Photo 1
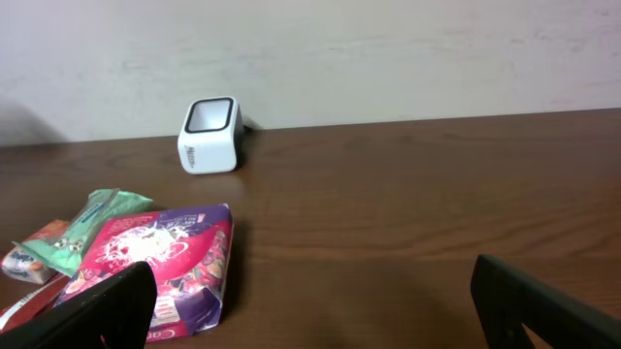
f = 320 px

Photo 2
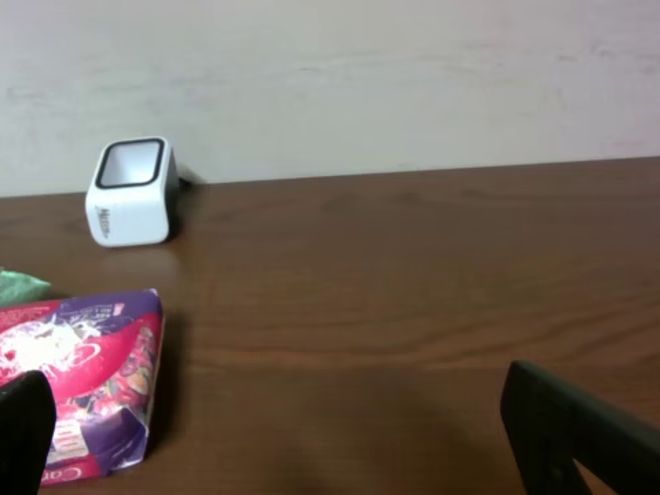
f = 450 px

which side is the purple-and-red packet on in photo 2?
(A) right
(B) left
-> (B) left
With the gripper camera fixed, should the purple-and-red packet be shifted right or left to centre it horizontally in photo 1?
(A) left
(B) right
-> (B) right
